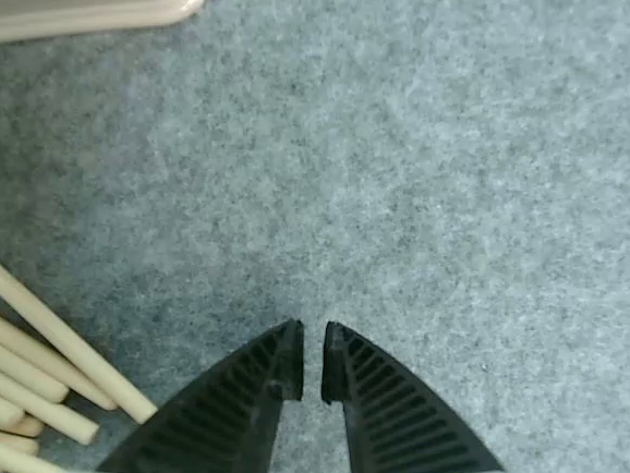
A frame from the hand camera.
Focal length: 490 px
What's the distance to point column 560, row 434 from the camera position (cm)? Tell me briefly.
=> The range from the camera to point column 560, row 434 is 13 cm.
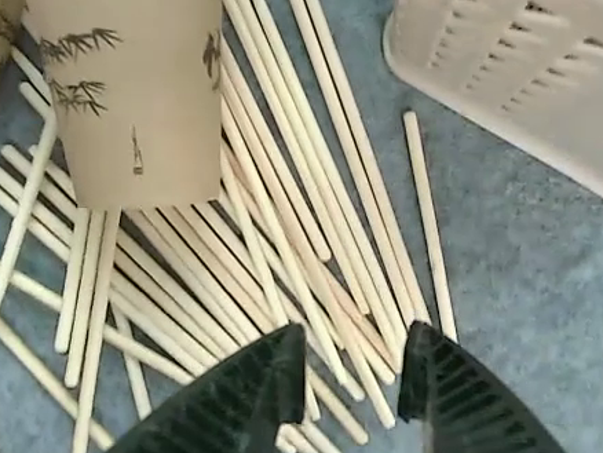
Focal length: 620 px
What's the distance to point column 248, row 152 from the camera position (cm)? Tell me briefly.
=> The range from the camera to point column 248, row 152 is 27 cm.
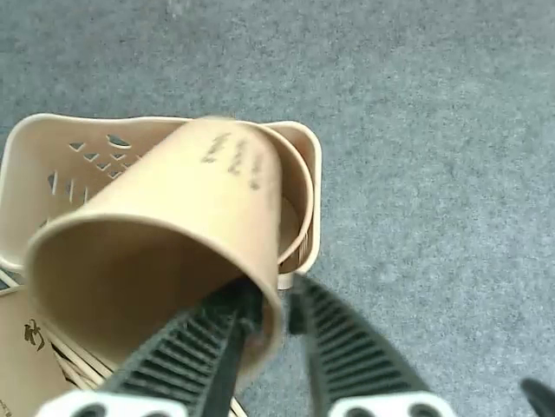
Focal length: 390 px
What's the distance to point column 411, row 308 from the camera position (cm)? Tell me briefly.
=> The range from the camera to point column 411, row 308 is 32 cm.
